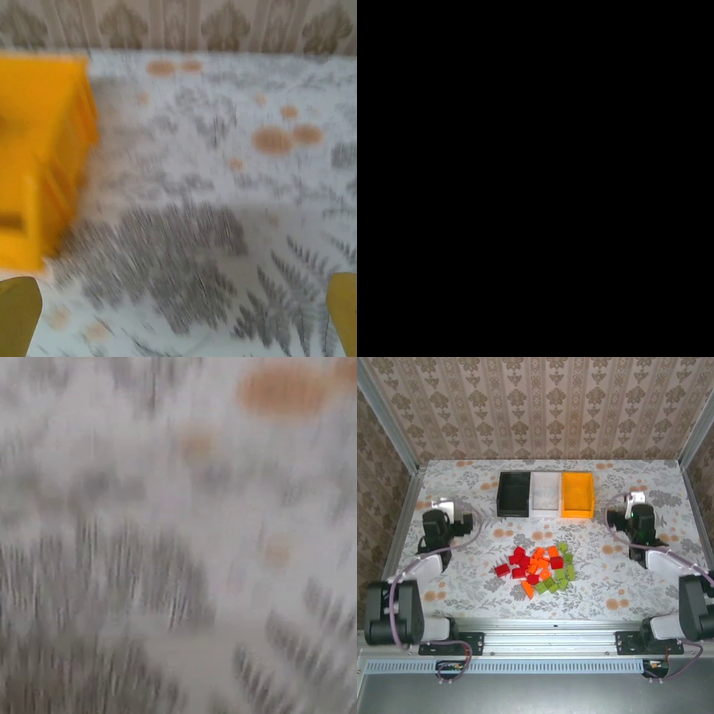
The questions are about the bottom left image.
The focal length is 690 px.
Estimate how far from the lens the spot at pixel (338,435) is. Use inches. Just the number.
12.1

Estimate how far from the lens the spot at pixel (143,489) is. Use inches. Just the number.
11.4

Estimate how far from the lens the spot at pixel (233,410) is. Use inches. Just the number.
12.5

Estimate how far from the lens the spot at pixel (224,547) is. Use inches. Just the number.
10.6

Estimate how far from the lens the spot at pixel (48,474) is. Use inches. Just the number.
11.6

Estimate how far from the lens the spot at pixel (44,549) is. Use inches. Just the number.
10.5

